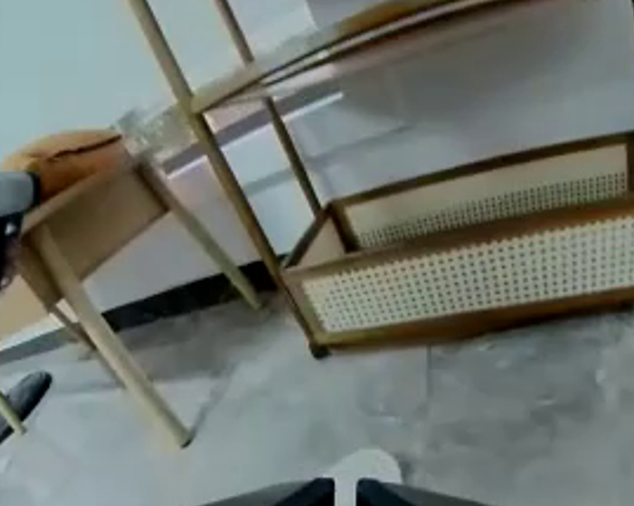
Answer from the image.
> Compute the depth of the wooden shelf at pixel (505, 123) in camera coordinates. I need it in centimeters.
62.2 centimetres
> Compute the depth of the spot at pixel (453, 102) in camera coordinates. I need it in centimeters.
63.3 centimetres
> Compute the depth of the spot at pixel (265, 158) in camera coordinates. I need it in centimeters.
77.6 centimetres
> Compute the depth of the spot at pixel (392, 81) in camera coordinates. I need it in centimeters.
64.4 centimetres
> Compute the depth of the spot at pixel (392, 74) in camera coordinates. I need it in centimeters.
63.8 centimetres
